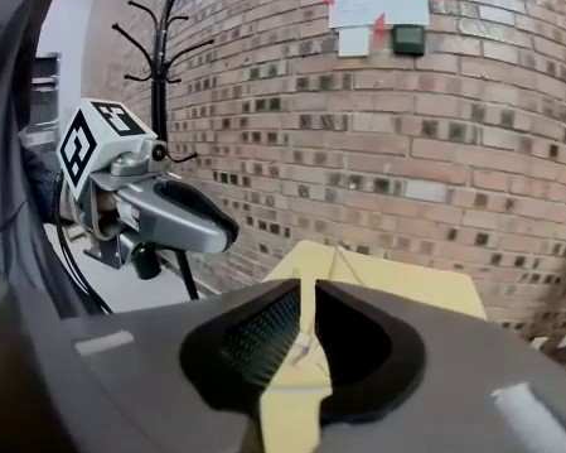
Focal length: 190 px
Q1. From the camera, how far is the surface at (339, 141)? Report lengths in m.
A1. 0.513 meters

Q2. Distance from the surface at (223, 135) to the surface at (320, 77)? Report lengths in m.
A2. 0.465 meters

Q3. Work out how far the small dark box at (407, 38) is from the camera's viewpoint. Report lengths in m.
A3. 0.279 meters

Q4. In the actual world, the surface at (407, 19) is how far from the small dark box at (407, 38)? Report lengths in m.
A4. 0.068 meters

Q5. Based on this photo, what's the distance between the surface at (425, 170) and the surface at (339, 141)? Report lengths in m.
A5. 0.264 meters

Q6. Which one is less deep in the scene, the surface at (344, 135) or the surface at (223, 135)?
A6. the surface at (344, 135)

